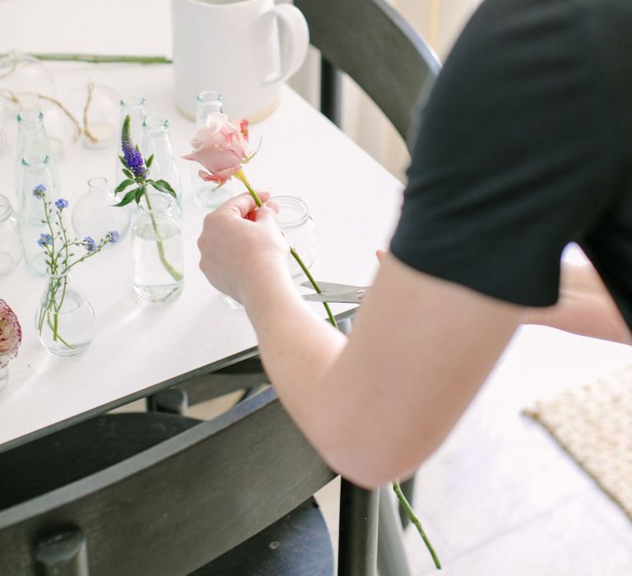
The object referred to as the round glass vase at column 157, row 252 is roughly 0.11 m long.
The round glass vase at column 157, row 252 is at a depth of 1.43 m.
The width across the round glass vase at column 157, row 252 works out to 0.05 m.
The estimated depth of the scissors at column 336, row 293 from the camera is 1.39 m.
